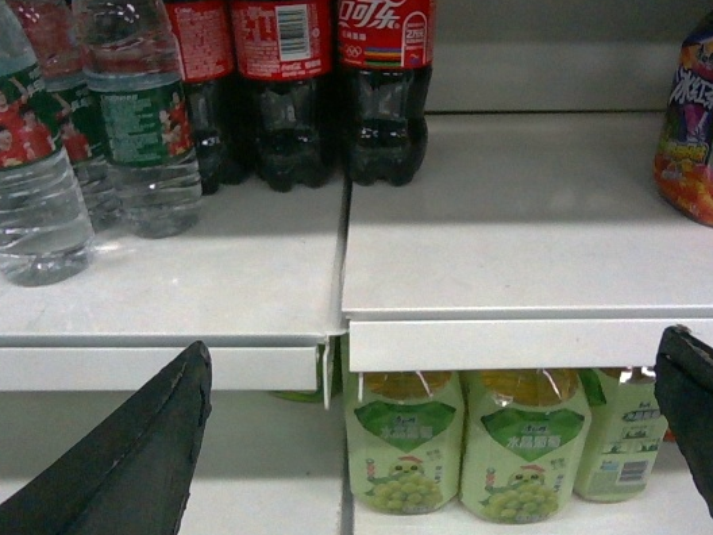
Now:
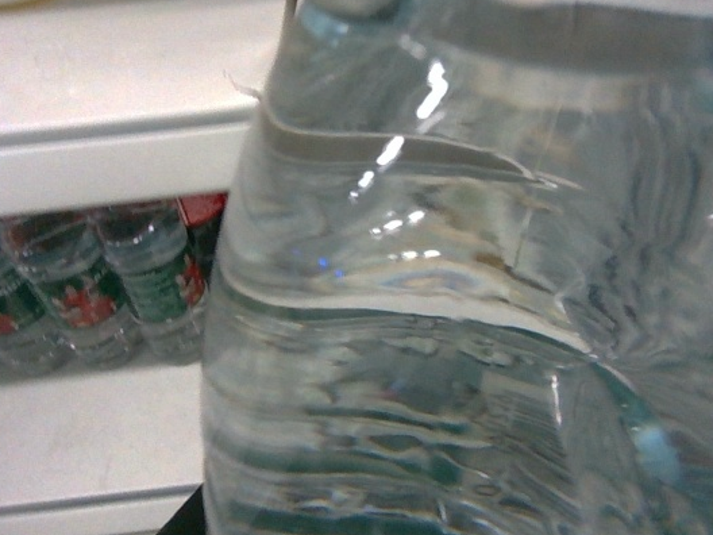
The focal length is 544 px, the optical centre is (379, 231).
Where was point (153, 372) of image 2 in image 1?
[121, 242]
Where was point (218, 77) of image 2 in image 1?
out of view
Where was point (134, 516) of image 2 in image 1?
[65, 368]
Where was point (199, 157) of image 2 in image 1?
out of view
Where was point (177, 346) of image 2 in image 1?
[152, 208]
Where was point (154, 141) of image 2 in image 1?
out of view
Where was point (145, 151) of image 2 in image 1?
out of view
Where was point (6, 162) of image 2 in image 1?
out of view
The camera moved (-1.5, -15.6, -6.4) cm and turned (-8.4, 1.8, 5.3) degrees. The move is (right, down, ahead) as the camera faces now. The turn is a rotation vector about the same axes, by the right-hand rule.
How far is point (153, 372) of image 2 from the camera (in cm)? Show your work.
Match in image 1: (121, 242)
Lens distortion: small
Corrected for the turn = (121, 242) rotated by (8.4, -1.8, -5.3) degrees = (97, 187)
Parallax in y = 187 - 372 = -185 px
Pixels from centre = 187 - 231 = -44 px
Depth = (focal length * move down - pixels from centre * move ahead) / parallax = (544 * (-15.6) - (-44) * (-6.4)) / (-185) = (-8486.4 - 281.6) / (-185) = -8768 / (-185) = 47.4 cm
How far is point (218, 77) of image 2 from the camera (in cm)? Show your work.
Match in image 1: out of view, so can't triangulate
Depth by eye ≈ 22.7 cm
